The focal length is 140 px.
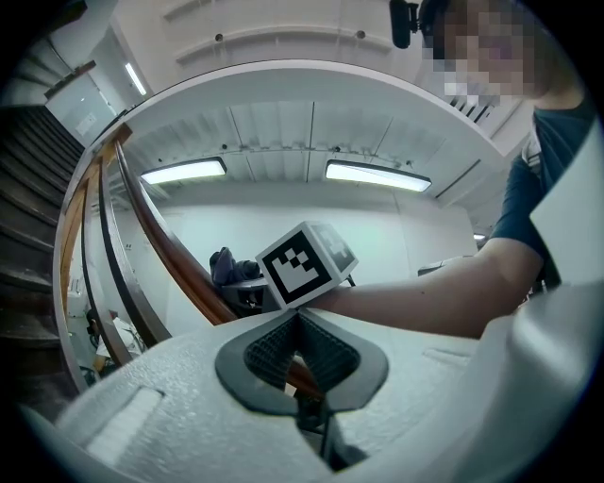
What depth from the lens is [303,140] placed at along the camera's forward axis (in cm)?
125.9

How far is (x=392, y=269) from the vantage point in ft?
4.970

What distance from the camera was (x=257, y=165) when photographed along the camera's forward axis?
159.0cm

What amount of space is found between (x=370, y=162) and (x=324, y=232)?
1.763m

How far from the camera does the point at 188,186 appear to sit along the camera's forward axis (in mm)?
1822

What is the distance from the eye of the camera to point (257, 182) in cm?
184.4

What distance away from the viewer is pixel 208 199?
1.754 metres

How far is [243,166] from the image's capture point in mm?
1586

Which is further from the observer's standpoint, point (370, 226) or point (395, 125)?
point (370, 226)

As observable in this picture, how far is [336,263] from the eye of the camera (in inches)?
4.62

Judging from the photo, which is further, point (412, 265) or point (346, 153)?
point (412, 265)

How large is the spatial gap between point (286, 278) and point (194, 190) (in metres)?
2.453

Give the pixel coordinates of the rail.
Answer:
[166,246]

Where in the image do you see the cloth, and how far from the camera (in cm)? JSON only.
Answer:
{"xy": [226, 264], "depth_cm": 20.9}

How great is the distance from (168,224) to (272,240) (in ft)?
5.330

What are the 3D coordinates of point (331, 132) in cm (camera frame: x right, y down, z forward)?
(29.1, -103.4, 115.9)

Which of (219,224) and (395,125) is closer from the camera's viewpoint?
(395,125)

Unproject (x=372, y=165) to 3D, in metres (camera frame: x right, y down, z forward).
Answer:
(0.650, -0.687, 1.141)

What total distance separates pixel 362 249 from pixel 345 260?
1.603 metres
